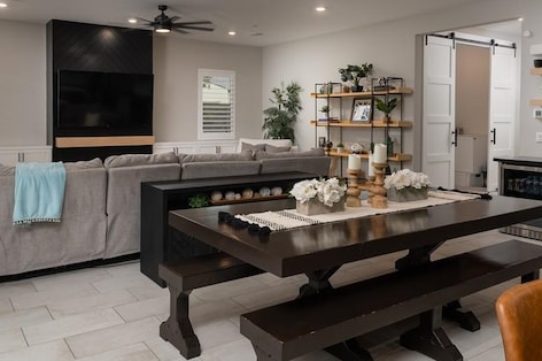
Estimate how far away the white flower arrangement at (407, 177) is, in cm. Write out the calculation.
Opposite edges: (384, 179), (429, 179)
Actual size ≈ 28.6 cm
Size in pixels = 429 - 384 = 45 px
Focal length ≈ 530 px
Distance from the camera = focal length * actual size / size in pixels = 530 * 28.6 / 45 = 336.8 cm
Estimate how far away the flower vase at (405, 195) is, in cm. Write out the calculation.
Opposite edges: (386, 195), (428, 194)
Actual size ≈ 26.9 cm
Size in pixels = sqrt((428 - 386)^2 + (195 - 194)^2) = 42 px
Distance from the camera = focal length * actual size / size in pixels = 530 * 26.9 / 42 = 339.5 cm
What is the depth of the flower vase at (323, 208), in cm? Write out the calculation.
Opposite edges: (296, 209), (345, 204)
Actual size ≈ 28.3 cm
Size in pixels = sqrt((345 - 296)^2 + (209 - 204)^2) = 49 px
Distance from the camera = focal length * actual size / size in pixels = 530 * 28.3 / 49 = 306.1 cm
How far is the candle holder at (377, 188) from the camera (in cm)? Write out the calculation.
Opposite edges: (378, 163), (378, 208)
Actual size ≈ 27.9 cm
Size in pixels = 208 - 163 = 45 px
Distance from the camera = focal length * actual size / size in pixels = 530 * 27.9 / 45 = 328.6 cm
